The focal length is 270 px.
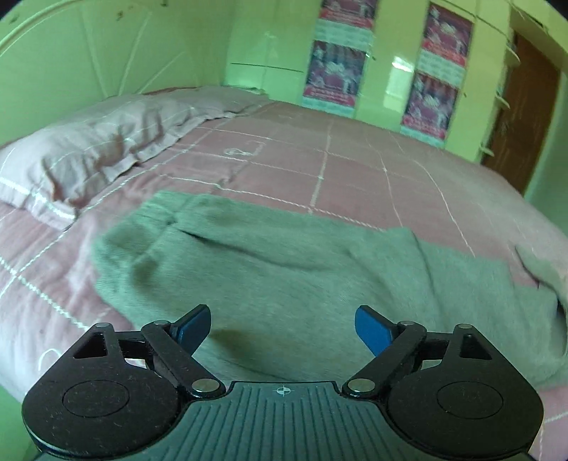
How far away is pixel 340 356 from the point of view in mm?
172

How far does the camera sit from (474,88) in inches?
53.91

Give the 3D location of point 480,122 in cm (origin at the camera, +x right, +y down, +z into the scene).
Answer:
(155.1, -98.3, 151.5)

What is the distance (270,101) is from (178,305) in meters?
1.333

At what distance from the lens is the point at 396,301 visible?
8.94 inches

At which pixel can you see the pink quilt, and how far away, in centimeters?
[355,167], 55.5 centimeters

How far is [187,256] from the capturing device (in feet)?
0.635

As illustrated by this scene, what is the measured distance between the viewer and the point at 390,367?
0.069m

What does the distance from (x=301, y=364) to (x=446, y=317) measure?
0.521 ft

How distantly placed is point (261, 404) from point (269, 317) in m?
0.133

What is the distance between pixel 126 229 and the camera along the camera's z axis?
18.5cm

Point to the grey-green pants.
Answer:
[284,270]

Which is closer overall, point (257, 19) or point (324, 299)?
point (324, 299)

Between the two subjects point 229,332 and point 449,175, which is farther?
point 449,175

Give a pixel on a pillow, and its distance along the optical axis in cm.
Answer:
(92,156), 33.0 cm

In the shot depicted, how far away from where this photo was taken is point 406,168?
0.635m

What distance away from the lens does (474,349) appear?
74mm

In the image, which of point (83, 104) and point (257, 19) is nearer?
point (83, 104)

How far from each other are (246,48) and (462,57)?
161.5 cm

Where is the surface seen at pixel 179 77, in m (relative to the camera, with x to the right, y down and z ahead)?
(-0.527, -0.856, 1.078)
